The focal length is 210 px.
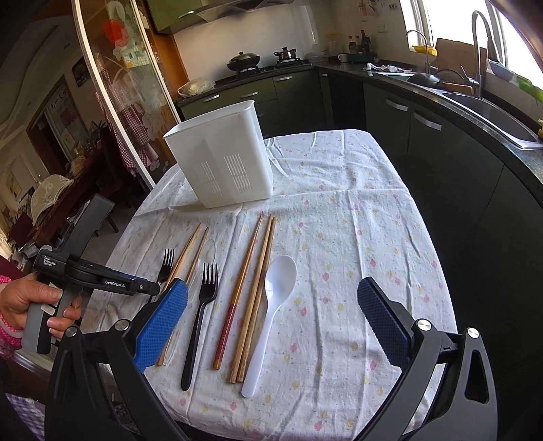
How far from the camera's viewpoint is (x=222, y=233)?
0.326 m

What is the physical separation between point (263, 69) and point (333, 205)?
1941mm

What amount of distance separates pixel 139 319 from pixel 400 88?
85.2cm

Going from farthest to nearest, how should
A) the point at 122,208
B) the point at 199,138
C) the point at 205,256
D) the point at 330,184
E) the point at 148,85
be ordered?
the point at 122,208
the point at 148,85
the point at 330,184
the point at 205,256
the point at 199,138

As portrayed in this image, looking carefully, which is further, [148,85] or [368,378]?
[148,85]

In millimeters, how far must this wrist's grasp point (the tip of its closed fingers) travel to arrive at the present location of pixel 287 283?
113

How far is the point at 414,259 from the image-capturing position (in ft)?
0.692

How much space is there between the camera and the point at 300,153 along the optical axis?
0.447 meters

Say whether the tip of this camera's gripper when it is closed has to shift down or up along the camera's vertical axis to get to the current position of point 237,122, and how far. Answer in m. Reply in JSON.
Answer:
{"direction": "up", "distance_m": 0.172}

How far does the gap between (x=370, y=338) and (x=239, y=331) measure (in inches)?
5.56

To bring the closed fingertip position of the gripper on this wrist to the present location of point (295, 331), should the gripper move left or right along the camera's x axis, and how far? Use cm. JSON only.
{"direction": "right", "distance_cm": 2.6}

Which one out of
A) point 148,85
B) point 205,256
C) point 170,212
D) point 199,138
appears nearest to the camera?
point 199,138

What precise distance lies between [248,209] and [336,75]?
51.04 inches

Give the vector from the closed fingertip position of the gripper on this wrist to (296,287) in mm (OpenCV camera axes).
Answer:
(30, 37, 105)

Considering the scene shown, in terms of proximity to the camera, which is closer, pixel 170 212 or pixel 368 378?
pixel 368 378

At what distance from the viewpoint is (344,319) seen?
0.632 feet

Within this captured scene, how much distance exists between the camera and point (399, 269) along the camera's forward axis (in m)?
0.210

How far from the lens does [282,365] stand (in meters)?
0.175

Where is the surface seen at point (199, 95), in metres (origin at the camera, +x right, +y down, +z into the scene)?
(-0.627, -1.156, 1.543)

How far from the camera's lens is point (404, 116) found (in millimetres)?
570

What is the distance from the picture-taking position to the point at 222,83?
5.333 feet

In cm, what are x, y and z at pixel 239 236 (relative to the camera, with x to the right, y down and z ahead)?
(-4.5, 1.9, 31.0)

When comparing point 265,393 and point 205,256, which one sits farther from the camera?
point 205,256

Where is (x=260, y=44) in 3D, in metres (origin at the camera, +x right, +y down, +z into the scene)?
(-0.098, -1.918, 1.619)

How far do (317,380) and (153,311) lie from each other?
0.551 ft

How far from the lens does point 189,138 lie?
27.2cm

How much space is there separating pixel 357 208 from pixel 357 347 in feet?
0.650
